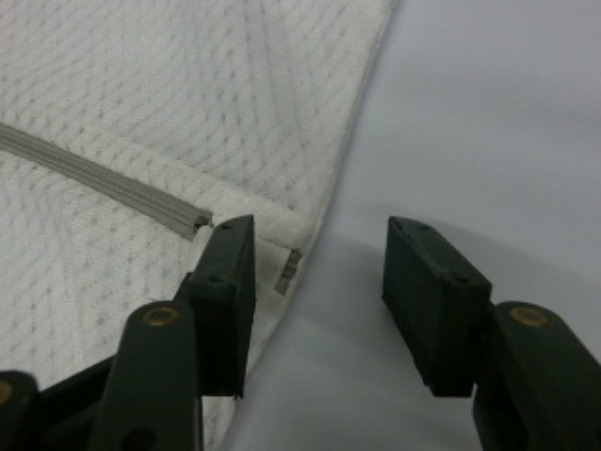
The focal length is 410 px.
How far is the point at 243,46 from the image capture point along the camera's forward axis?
0.143m

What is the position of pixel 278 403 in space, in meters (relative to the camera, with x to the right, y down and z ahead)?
(-0.007, 0.054, 0.124)

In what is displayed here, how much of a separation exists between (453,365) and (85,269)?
0.121 meters

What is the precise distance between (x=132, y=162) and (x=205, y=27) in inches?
2.20

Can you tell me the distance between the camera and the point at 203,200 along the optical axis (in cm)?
13.2

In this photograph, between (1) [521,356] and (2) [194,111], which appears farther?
(2) [194,111]

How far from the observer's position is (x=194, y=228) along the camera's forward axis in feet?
0.406

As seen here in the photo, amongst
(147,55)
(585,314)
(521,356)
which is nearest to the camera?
(521,356)

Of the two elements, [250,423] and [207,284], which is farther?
[250,423]

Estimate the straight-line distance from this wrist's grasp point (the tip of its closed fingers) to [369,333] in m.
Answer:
0.033

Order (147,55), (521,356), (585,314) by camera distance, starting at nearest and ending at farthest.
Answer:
(521,356), (585,314), (147,55)

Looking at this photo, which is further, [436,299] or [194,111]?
[194,111]

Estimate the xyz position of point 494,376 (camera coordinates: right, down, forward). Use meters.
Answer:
(0.033, 0.025, 0.070)

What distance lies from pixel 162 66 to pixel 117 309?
0.089 metres

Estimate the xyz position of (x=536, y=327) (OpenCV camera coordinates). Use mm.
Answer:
(38, 17, 68)

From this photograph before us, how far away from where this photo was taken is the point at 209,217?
124mm

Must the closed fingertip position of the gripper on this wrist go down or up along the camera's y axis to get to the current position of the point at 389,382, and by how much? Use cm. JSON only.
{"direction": "down", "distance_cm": 4.0}

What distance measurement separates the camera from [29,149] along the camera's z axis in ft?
0.488

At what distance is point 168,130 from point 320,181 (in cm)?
5.9

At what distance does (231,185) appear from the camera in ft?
0.445

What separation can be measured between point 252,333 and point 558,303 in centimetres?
9.0

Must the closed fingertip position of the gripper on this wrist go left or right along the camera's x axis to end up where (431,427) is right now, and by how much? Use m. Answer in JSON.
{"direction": "right", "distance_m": 0.032}

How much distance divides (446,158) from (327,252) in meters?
0.047

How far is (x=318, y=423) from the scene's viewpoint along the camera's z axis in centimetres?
12.1

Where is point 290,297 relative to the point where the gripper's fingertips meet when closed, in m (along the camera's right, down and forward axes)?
(-0.008, 0.016, 0.016)

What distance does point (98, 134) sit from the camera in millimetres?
146

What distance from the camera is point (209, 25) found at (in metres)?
0.146
